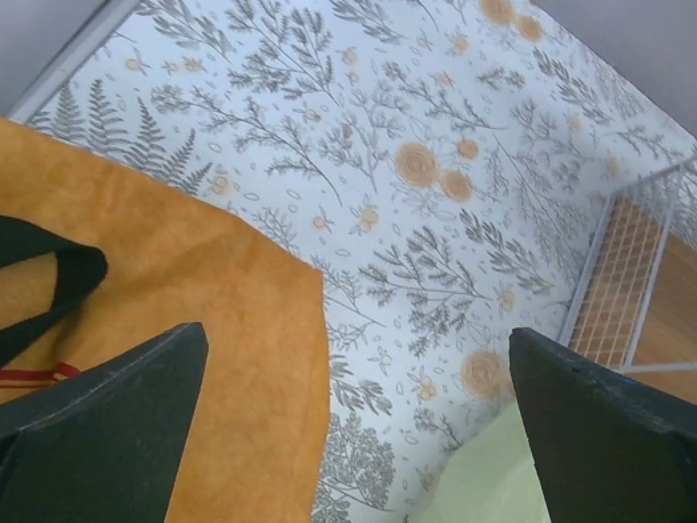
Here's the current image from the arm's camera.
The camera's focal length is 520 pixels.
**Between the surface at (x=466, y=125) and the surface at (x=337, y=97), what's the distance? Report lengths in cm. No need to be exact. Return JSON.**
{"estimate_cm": 12}

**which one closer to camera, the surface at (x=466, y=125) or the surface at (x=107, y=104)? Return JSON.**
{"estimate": "surface at (x=107, y=104)"}

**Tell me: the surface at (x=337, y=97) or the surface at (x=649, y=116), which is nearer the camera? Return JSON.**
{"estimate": "surface at (x=337, y=97)"}

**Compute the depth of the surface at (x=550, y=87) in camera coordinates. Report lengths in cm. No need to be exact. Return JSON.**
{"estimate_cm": 51}

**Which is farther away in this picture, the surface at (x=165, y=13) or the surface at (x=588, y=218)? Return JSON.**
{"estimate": "surface at (x=588, y=218)"}

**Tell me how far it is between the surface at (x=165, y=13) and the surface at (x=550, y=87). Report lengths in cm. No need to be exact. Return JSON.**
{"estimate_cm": 36}

